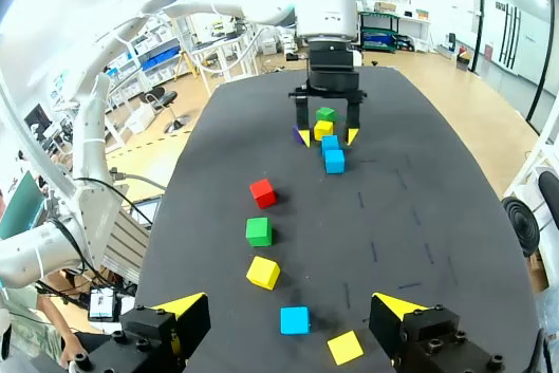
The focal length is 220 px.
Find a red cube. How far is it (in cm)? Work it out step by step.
Pixel: (261, 189)
Edges: (257, 182), (269, 205)
Apparent size = √((269 − 257)² + (205 − 182)²) = 26 px
Real size ≈ 4.2 cm
Depth = focal length × real size ÷ apparent size = 220 × 4.2 ÷ 26 = 35.5 cm
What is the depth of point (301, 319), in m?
0.228
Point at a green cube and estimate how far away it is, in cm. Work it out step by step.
Pixel: (259, 226)
Edges: (258, 218), (258, 246)
Apparent size = 246 − 218 = 28 px
Real size ≈ 4.0 cm
Depth = focal length × real size ÷ apparent size = 220 × 4.0 ÷ 28 = 31.4 cm
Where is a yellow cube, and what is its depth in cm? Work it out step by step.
Pixel: (263, 273)
Edges: (258, 285), (269, 260)
Apparent size = √((269 − 258)² + (285 − 260)²) = 27 px
Real size ≈ 3.4 cm
Depth = focal length × real size ÷ apparent size = 220 × 3.4 ÷ 27 = 27.7 cm
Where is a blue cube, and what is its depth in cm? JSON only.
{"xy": [294, 316], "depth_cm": 23.1}
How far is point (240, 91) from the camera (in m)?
0.632
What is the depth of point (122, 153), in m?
2.028
